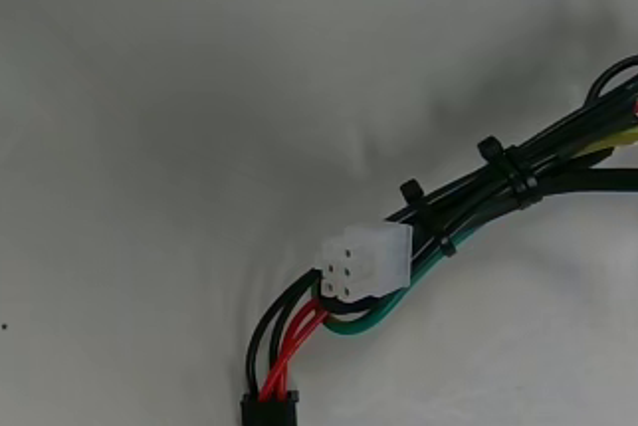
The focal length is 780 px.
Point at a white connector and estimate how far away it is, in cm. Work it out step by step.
Location: (361, 262)
Endpoints: (362, 227), (369, 296)
Apparent span = sqrt((369 - 362)**2 + (296 - 227)**2) = 69 px
Physical span ~ 1.5 cm
Depth = focal length * physical span / apparent span = 780 * 1.5 / 69 = 17.0 cm
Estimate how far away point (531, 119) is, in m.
0.20
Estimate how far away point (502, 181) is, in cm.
17.4
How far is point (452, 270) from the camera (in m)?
0.20
